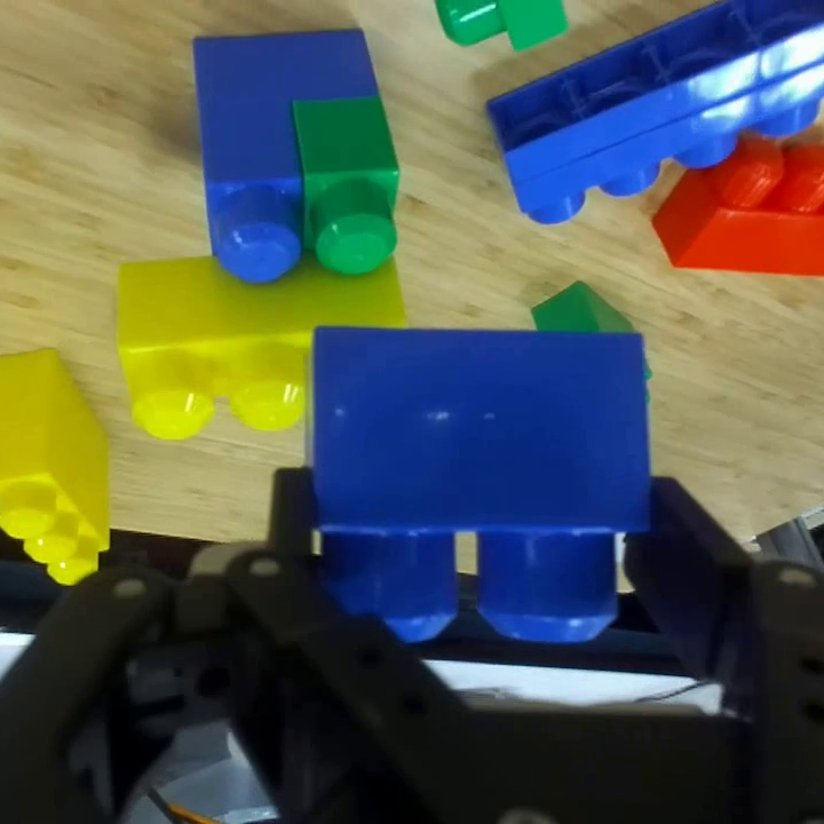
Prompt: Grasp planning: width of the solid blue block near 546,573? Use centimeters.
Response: Around 2.5cm

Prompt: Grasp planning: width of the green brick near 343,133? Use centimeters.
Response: Around 3.0cm

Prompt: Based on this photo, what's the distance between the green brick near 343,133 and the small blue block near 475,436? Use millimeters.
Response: Around 161mm

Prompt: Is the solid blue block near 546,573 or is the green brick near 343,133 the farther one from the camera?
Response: The green brick

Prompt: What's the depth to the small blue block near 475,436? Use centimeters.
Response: Around 15.1cm

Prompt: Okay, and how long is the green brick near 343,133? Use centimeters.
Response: Around 6.1cm

